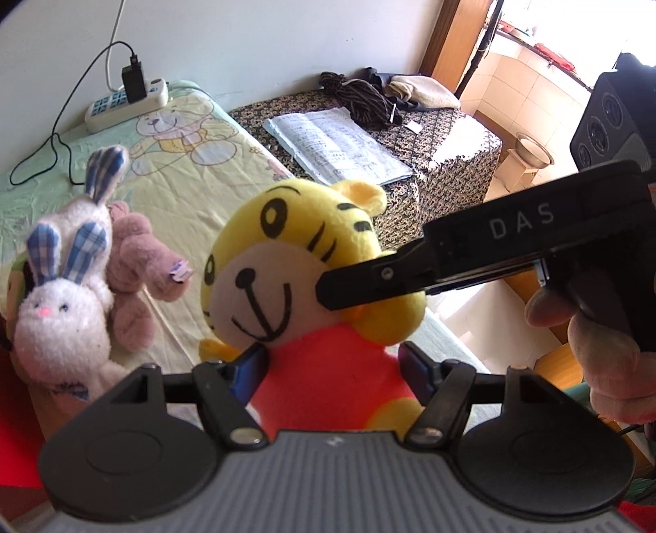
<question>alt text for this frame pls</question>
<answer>Gripper around a yellow plush toy</answer>
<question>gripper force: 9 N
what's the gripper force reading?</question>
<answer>The gripper force reads 9 N.</answer>
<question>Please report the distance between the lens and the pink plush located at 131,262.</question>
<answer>~21.4 centimetres</answer>
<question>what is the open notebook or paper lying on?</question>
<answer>It's on the dark patterned cloth surface next to the bed.</answer>
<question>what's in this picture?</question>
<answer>A gripper is around a yellow plush toy in a red top, with other plush toys, a bed and a patterned surface behind it and a hand holding a black DAS-labelled device on the right.</answer>
